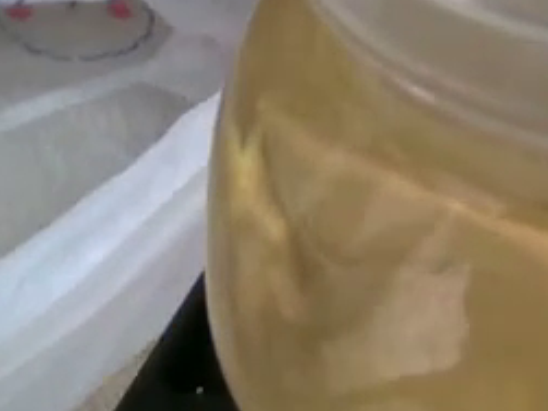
Using depth, how far is the point at (112, 263) from the point at (116, 274)? Give it in centimeters.
Answer: 0.5 centimeters
What distance separates the point at (66, 189) from the point at (164, 7)? Give it in centimeters.
Answer: 10.9 centimeters
I need to know if the point at (112, 263) is closer than 42 centimeters to the camera.
Answer: yes
